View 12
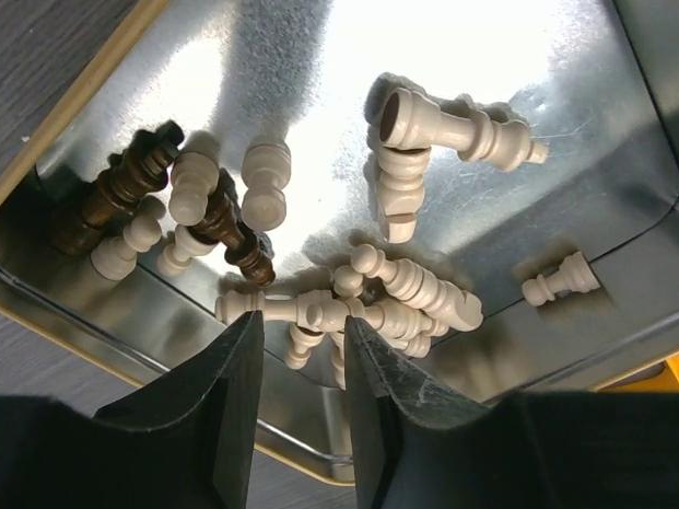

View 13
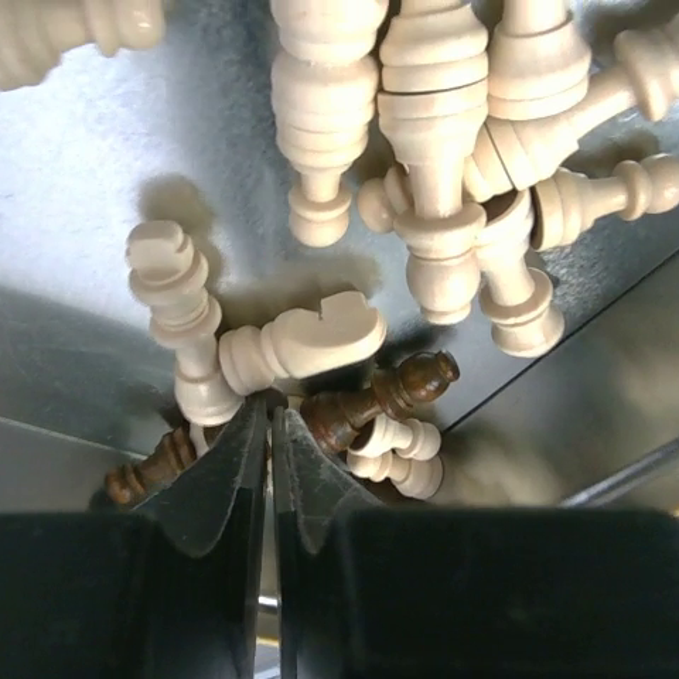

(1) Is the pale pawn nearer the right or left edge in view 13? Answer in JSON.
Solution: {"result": "right"}
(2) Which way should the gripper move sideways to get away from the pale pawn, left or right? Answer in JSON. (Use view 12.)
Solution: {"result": "left"}
